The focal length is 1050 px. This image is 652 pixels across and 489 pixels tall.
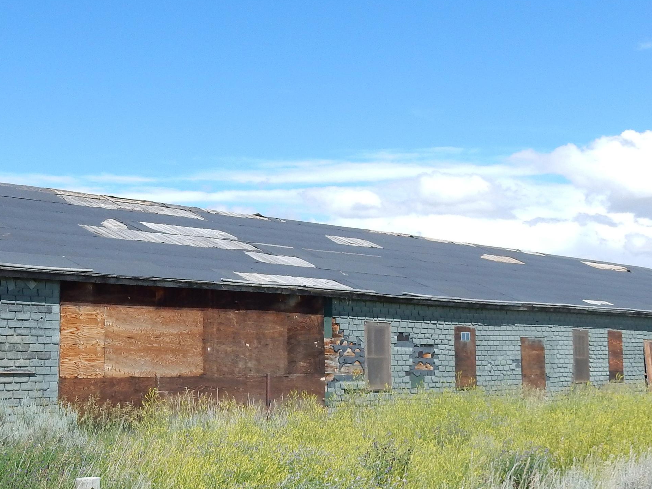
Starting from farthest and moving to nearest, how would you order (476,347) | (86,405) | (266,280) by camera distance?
(476,347), (266,280), (86,405)

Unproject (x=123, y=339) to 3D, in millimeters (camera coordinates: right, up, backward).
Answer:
(-3653, -1719, -18751)

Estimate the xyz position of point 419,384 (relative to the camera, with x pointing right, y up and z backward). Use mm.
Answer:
(2113, -3191, -24453)

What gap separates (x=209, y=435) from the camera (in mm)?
13611

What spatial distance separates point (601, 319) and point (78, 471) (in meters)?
23.1

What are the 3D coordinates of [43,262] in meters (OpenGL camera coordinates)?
(-4.87, -0.32, -17.69)

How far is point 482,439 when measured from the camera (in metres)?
14.1

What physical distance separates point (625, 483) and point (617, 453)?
3.13 meters

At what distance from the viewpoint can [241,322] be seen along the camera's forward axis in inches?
825

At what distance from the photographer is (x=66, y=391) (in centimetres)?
1770

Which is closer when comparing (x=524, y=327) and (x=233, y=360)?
(x=233, y=360)

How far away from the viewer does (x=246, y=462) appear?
1083cm

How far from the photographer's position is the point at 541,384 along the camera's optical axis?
2816 cm

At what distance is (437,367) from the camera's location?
25.2 meters

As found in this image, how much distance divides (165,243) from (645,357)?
16742 millimetres

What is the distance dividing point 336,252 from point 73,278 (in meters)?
11.4

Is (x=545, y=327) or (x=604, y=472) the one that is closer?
(x=604, y=472)

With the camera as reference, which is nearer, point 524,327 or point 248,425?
point 248,425

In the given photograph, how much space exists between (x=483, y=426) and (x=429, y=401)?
213 inches

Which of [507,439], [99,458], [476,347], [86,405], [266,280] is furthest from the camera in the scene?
[476,347]

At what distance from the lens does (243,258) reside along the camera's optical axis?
77.2 ft

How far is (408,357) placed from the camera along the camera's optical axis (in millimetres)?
24525

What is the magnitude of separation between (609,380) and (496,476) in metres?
20.0
